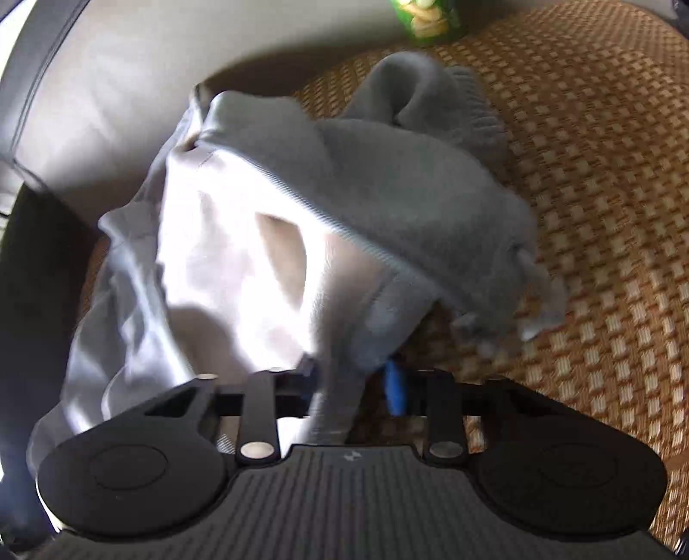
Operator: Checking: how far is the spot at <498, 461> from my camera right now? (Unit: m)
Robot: 0.053
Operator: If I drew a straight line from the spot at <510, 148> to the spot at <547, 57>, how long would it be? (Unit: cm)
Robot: 13.6
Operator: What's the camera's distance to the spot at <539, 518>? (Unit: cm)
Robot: 3.7
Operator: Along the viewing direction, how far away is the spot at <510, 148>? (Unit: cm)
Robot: 18.8
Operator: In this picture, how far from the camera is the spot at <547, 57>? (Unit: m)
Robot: 0.190
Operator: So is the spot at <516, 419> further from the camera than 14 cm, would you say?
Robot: No.
